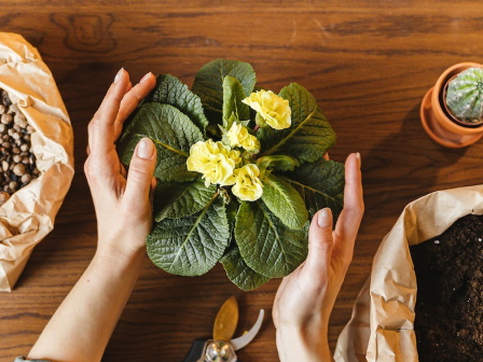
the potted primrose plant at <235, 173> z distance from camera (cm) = 64
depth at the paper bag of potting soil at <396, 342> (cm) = 73
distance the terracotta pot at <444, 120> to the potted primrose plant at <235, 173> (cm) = 29
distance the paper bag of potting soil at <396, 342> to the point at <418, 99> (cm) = 30
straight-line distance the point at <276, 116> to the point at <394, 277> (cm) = 22
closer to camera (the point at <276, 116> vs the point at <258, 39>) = point at <276, 116>
